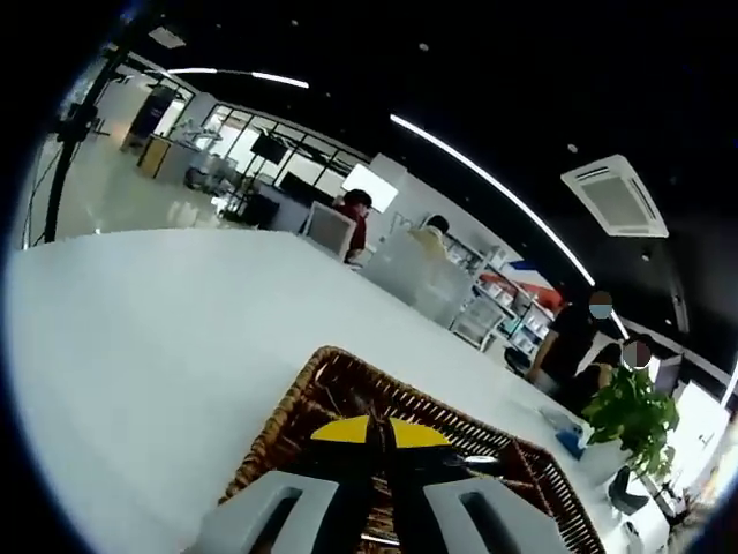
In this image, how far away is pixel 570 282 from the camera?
3.85 metres

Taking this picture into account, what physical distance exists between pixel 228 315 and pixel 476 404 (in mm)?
445

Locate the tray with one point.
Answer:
(288,416)

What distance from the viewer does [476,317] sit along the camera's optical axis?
99.99 inches

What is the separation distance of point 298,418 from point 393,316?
20.12 inches

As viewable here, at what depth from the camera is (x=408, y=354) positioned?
18.01 inches

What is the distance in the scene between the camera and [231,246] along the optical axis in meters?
0.40

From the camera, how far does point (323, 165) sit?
3.80 m

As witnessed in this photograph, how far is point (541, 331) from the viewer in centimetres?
402.4

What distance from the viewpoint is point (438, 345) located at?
64.7 cm

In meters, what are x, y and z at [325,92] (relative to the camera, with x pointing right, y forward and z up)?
(-1.060, 3.262, 3.884)

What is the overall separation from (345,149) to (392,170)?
1001 mm

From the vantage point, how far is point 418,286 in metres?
1.04

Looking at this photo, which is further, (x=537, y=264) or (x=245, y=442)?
(x=537, y=264)

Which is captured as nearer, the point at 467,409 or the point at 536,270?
the point at 467,409

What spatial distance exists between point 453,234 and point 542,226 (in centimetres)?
168.7

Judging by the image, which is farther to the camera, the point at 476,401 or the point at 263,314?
the point at 476,401

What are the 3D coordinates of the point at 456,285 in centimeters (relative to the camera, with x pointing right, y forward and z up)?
(32.8, 104.3, 5.9)
